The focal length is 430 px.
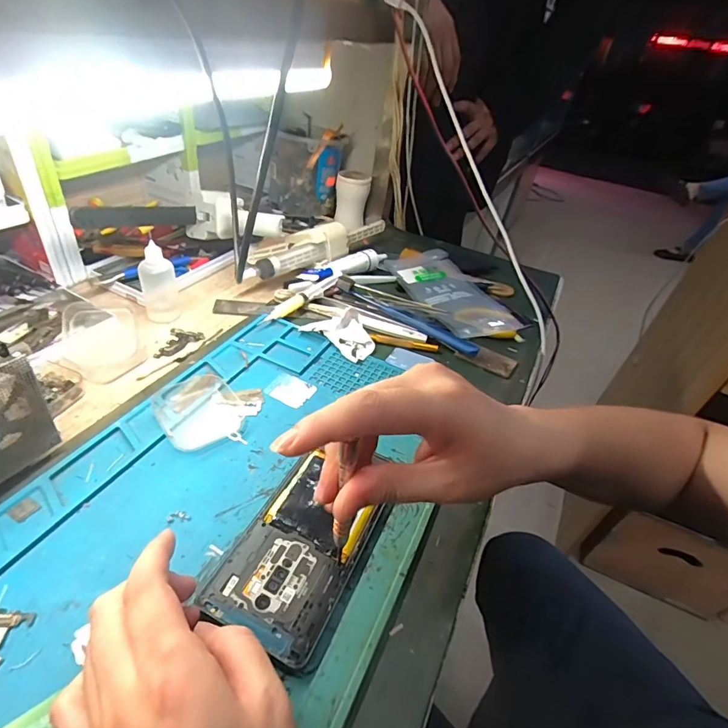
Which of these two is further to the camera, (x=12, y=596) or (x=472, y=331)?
(x=472, y=331)

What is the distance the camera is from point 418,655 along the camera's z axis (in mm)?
240

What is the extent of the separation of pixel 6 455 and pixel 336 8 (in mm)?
469

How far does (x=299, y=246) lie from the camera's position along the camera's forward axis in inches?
21.84

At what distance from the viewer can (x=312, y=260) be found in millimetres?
568

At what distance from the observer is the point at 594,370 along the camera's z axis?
193.6cm

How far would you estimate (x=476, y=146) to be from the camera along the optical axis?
0.82 metres

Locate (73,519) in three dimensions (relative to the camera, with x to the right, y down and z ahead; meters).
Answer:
(-0.190, 0.102, 0.264)

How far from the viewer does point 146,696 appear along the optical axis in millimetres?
153

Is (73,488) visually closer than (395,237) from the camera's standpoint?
Yes

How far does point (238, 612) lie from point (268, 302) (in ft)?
1.15

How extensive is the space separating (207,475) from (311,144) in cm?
50.6

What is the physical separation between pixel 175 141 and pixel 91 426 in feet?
1.26

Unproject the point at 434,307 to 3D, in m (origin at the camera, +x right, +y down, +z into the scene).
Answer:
(0.082, -0.067, 0.530)

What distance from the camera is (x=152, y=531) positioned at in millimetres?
265

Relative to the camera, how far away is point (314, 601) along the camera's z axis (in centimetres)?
24.3

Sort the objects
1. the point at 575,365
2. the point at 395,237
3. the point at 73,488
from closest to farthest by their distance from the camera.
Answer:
1. the point at 73,488
2. the point at 395,237
3. the point at 575,365

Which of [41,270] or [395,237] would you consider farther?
[395,237]

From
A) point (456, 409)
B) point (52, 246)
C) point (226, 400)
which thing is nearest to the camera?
point (456, 409)

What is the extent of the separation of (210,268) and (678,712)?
0.69m

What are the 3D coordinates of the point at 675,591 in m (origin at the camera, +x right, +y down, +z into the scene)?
(0.741, 0.547, 1.072)

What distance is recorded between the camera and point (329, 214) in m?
0.72

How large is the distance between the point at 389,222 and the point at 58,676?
2.284 ft
